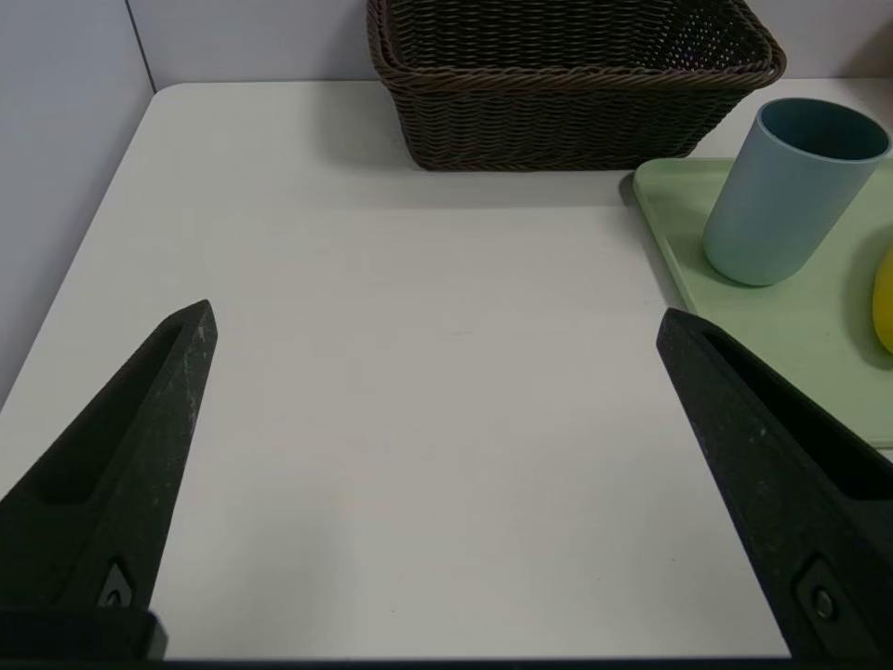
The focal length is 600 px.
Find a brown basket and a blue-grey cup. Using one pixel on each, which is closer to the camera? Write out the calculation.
Brown basket: pixel (541, 85), depth: about 40.6 cm
Blue-grey cup: pixel (781, 203), depth: about 35.5 cm
Depths: 35.5 < 40.6
Closer: blue-grey cup
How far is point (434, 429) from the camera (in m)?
0.34
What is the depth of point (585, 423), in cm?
34.3
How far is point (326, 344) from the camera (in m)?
0.38
